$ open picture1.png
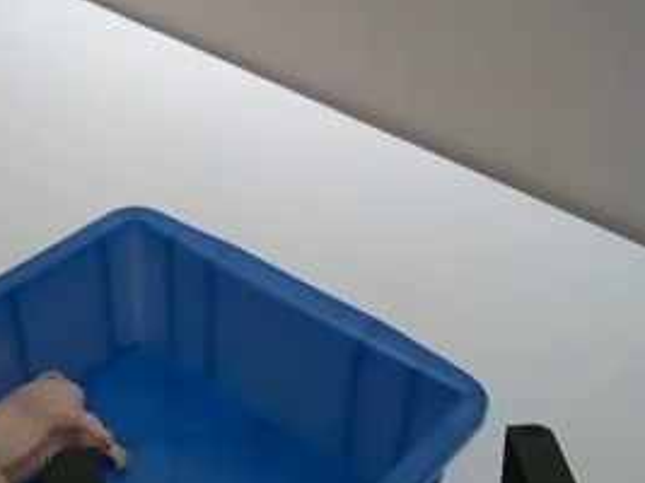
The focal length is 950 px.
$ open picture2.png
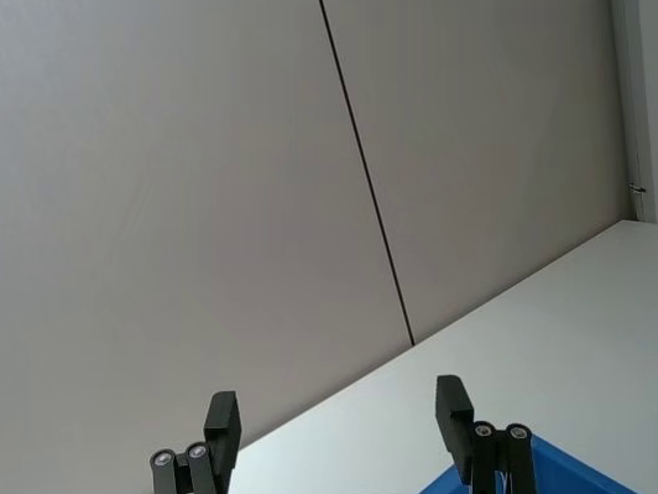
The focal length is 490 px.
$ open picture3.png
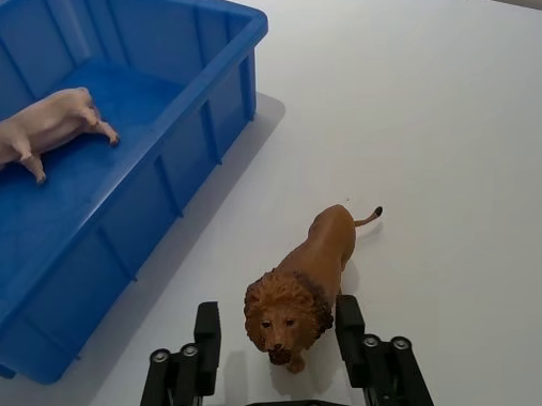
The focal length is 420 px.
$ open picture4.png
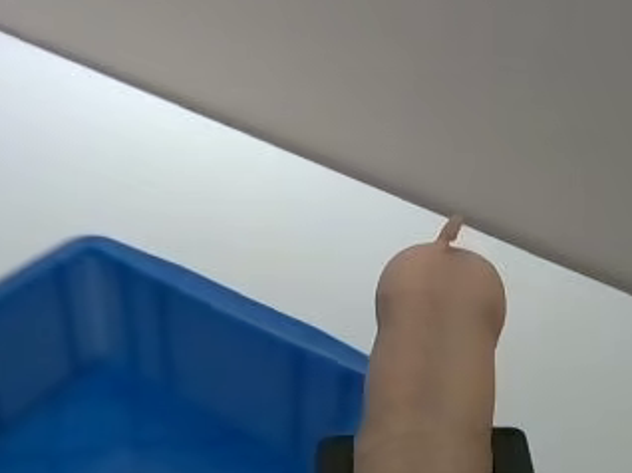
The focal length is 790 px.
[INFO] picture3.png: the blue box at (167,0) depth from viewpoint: 0.276 m
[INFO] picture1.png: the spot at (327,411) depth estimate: 0.379 m
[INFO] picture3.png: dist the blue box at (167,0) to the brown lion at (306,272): 0.211 m
